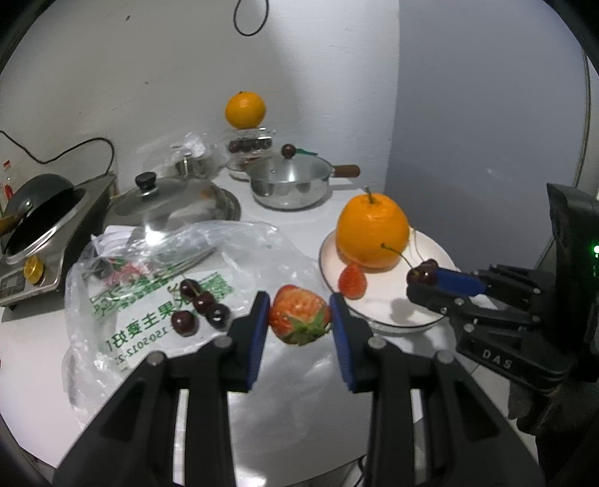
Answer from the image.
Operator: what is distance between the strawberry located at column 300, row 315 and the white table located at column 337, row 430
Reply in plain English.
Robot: The straight-line distance between the strawberry and the white table is 0.136 m.
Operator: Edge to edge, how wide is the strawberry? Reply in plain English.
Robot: To fit around the strawberry, the fingers should spread 0.031 m.
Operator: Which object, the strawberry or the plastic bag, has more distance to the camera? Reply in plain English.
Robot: Comparing the plastic bag and the strawberry, the more distant object is the plastic bag.
